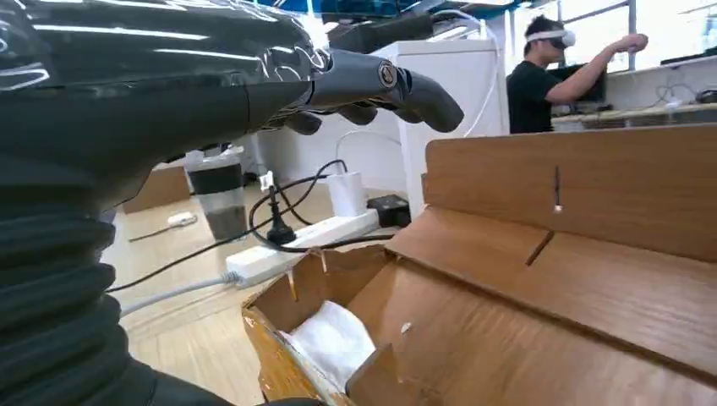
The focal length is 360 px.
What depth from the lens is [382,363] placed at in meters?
0.139

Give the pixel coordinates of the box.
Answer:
(549, 253)

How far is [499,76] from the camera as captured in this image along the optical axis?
513mm

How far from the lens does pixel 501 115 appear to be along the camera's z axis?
0.527 m

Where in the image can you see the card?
(334,338)

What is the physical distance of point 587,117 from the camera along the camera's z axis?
172.9cm
